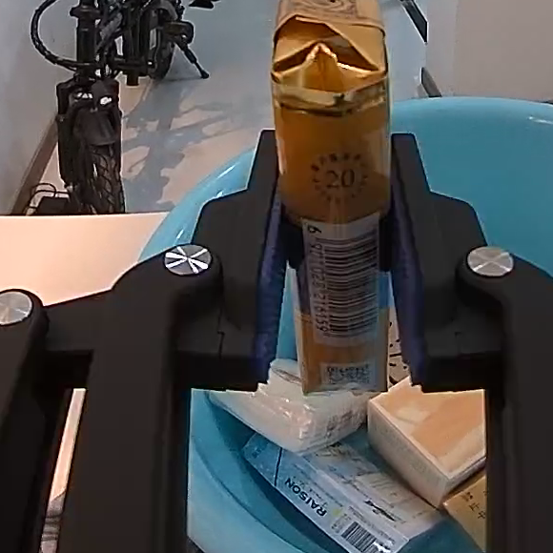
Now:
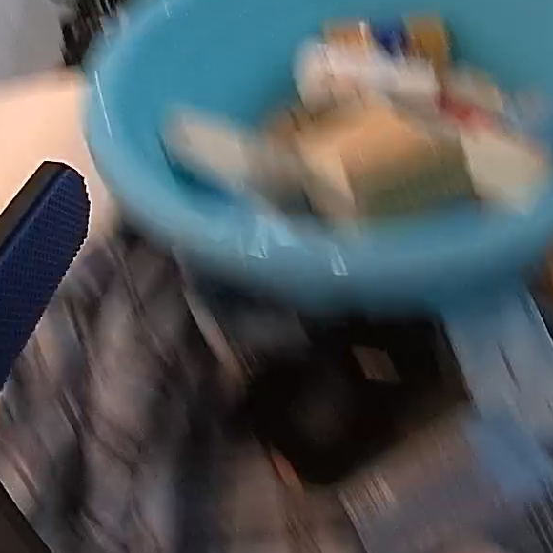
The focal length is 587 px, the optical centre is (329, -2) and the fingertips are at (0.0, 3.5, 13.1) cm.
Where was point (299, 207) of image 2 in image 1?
[365, 457]
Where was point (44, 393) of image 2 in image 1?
out of view
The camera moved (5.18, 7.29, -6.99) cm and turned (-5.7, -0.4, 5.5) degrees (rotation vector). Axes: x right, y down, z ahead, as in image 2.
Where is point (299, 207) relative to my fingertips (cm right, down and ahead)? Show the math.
Same point in image 1: (365, 457)
Lens distortion: too large to triangulate
Depth ~ 30.8 cm
Right of the camera ~ -1.6 cm
Down from the camera ~ 11.5 cm
Offset = (right, down, depth) - fingertips = (-1.6, 11.5, 30.8) - (0.0, 3.5, 13.1) = (-1.6, 8.0, 17.7) cm
Is that point where the fingertips would close? no
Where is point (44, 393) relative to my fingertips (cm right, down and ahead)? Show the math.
Same point in image 1: out of view, so can't triangulate
Depth ~ 20.9 cm
Right of the camera ~ -13.7 cm
Down from the camera ~ 18.9 cm
Offset = (right, down, depth) - fingertips = (-13.7, 18.9, 20.9) - (0.0, 3.5, 13.1) = (-13.7, 15.4, 7.8) cm
Is that point where the fingertips would close? no
